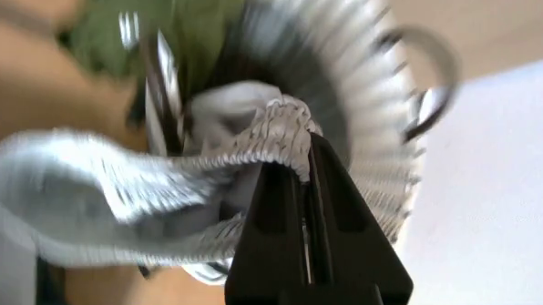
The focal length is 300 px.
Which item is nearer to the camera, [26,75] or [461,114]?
[26,75]

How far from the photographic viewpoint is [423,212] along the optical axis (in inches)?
33.90

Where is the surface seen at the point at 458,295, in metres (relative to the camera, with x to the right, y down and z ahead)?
(0.472, 0.361, 0.725)

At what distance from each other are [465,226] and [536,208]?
0.160m

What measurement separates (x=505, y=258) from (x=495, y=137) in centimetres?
29.3

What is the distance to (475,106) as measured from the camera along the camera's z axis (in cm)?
79.0

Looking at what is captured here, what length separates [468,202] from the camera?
0.756 m

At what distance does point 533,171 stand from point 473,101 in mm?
239

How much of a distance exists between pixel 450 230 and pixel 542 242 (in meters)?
0.198

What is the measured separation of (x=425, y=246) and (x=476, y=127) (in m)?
0.359

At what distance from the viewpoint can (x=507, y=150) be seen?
702 mm

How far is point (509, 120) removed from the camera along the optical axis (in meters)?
0.706

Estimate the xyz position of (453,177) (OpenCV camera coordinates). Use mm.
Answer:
(506, 71, 807)

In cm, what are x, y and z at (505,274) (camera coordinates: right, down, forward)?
(53.1, 27.7, 65.1)

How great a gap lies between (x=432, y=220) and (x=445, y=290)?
0.184 meters

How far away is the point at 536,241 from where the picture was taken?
0.614 m

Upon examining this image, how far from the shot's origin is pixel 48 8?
603mm

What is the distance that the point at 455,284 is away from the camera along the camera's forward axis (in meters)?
0.742

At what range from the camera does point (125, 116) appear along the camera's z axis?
2.148 ft
